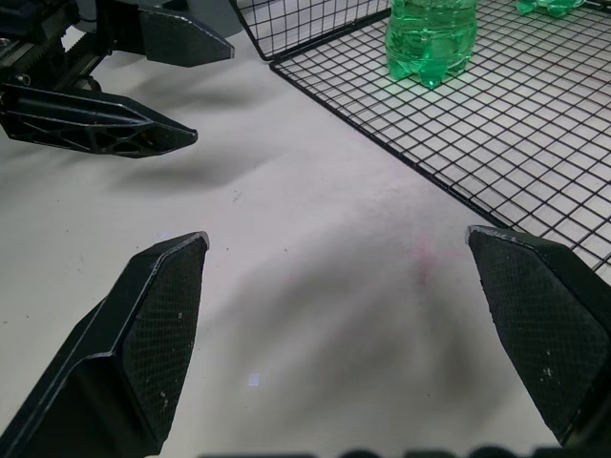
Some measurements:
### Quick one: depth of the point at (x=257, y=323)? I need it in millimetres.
About 158 mm from the camera.

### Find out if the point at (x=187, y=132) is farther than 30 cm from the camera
No.

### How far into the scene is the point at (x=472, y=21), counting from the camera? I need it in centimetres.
24.3 cm, roughly.

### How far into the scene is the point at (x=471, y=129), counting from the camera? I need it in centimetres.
Roughly 23.4 cm.

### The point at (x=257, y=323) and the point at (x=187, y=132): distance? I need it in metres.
My estimate is 0.085 m.

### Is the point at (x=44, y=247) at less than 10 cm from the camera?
No.

